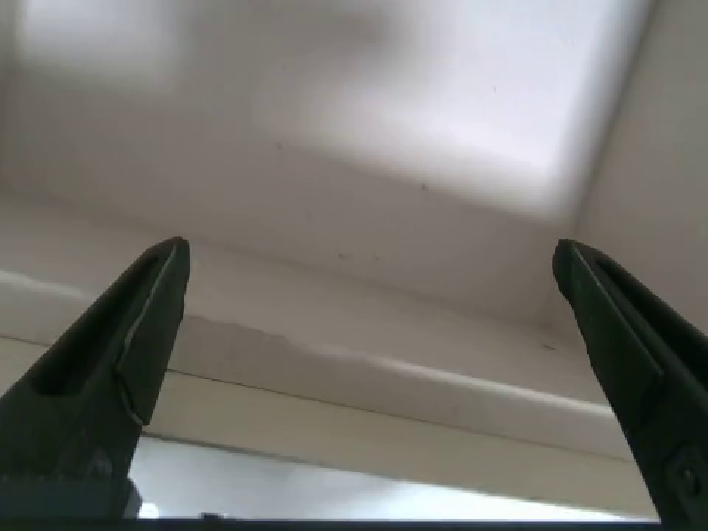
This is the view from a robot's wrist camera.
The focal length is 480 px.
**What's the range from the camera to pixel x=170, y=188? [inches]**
10.1 inches

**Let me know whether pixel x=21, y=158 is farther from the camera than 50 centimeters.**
No

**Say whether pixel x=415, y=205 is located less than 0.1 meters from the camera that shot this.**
No

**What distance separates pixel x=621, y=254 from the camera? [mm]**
248 millimeters

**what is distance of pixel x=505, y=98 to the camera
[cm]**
26.6 centimeters

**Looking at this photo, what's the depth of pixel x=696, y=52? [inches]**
8.9 inches

